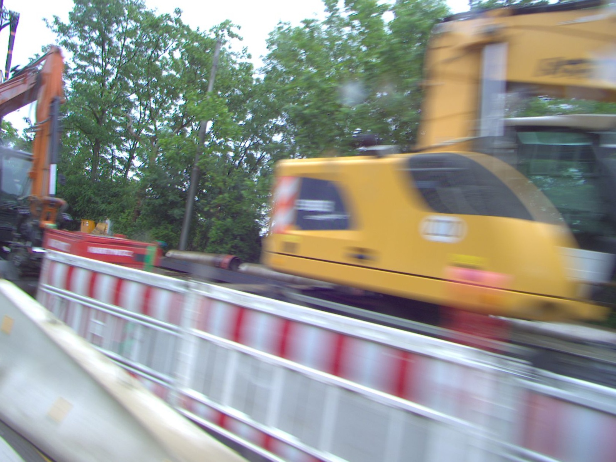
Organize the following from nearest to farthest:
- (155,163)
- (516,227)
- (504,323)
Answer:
(504,323) → (516,227) → (155,163)

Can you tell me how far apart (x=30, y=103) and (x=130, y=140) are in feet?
65.3

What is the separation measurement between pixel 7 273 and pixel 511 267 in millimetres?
6383

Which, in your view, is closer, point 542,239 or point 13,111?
point 542,239

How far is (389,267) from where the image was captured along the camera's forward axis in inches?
120

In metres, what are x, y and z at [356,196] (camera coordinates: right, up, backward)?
(0.42, 0.28, -3.32)

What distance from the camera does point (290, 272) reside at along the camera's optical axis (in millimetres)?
3642

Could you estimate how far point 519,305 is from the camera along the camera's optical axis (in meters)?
2.53

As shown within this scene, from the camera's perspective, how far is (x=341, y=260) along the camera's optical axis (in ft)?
10.9

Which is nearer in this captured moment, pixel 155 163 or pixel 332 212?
pixel 332 212

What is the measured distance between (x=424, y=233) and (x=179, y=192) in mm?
15810

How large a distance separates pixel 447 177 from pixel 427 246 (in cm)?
52

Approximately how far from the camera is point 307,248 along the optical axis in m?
3.56

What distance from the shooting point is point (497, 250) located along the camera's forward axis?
2.65 meters

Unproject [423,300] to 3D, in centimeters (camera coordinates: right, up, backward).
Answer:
(86, -50, -289)

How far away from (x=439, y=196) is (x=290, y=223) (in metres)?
1.43

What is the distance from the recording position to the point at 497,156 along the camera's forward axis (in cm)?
333

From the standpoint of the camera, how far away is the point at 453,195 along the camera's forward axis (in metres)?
2.93

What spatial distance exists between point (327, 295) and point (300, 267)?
118cm

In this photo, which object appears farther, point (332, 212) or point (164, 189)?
point (164, 189)

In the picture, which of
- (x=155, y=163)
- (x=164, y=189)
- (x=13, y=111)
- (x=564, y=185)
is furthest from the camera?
(x=155, y=163)

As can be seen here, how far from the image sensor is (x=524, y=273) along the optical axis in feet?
8.40

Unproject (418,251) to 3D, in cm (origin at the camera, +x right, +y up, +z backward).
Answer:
(84, -15, -294)
